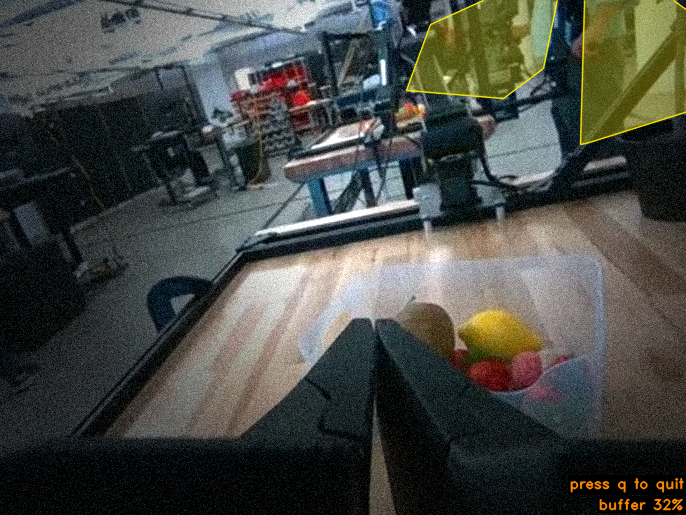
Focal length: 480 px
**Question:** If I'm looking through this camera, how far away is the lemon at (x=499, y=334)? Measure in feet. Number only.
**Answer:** 1.2

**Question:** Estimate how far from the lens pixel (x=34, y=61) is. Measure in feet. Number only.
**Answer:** 14.3

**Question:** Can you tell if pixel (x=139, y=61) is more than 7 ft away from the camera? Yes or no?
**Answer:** Yes.

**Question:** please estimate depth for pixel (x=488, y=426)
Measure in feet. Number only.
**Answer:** 0.2

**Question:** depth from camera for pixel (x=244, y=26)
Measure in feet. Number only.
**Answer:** 15.0

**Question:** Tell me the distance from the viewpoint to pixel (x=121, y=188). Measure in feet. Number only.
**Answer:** 15.8

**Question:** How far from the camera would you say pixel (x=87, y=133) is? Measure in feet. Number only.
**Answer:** 14.9

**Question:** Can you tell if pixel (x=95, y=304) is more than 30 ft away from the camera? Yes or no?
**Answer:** No.

